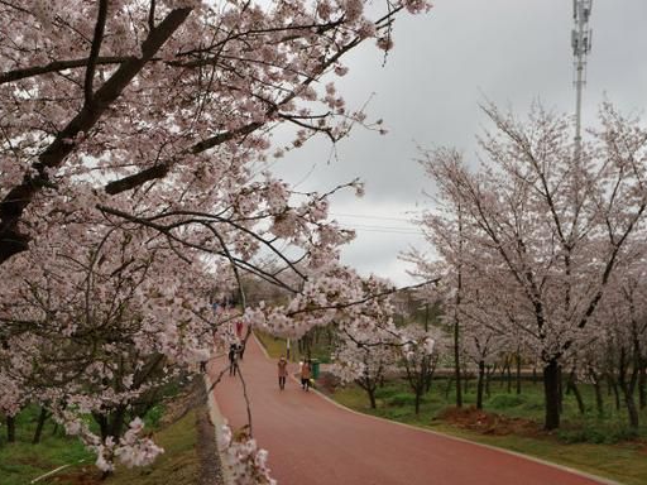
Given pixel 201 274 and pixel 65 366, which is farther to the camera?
pixel 201 274

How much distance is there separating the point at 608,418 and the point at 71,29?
1723 cm

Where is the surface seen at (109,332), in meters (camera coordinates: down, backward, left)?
(0.77, -4.86, 1.83)

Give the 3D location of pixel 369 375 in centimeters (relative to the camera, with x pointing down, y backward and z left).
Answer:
(528, -2301, -181)

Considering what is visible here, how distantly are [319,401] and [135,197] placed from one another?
60.4ft

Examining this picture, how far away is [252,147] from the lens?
568 cm

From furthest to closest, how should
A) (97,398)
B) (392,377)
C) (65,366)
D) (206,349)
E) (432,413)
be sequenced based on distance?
1. (392,377)
2. (432,413)
3. (97,398)
4. (65,366)
5. (206,349)

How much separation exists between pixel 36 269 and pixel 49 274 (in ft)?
0.91

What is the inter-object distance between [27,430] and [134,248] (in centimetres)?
2273

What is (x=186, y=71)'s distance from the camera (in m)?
4.99

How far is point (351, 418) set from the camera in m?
18.1

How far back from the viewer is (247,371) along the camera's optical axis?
33597 mm

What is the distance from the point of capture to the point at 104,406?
431 inches

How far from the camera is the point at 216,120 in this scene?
534 cm

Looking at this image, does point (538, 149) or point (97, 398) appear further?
point (538, 149)

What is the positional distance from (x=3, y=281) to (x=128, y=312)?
2000 mm

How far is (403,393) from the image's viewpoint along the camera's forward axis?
28.1 m

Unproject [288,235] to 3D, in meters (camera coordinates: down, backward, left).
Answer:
(-0.05, -4.17, 0.25)

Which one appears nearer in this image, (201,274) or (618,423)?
(201,274)

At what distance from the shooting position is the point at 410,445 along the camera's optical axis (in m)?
12.6

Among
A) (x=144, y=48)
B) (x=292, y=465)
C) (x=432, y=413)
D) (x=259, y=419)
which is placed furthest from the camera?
(x=432, y=413)

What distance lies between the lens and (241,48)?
5130 mm

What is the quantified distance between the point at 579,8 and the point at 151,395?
17.9 meters
